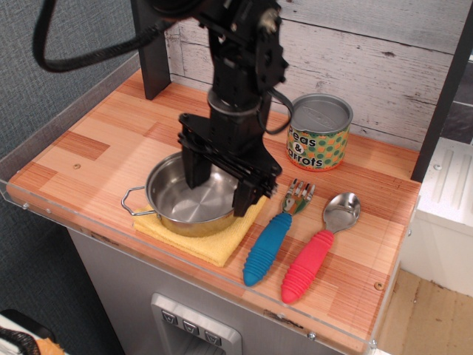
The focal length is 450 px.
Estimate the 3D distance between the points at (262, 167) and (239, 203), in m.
0.045
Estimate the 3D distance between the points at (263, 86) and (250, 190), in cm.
8.6
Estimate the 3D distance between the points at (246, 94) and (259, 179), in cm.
7.4
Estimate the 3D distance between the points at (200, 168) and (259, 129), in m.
0.071
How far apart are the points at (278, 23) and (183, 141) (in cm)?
13.9
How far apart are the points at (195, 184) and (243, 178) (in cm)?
6.7
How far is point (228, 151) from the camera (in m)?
0.357
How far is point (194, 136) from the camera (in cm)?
38.4
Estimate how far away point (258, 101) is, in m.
0.334
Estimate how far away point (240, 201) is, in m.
0.377
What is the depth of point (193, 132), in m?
0.387
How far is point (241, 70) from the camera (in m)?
0.304
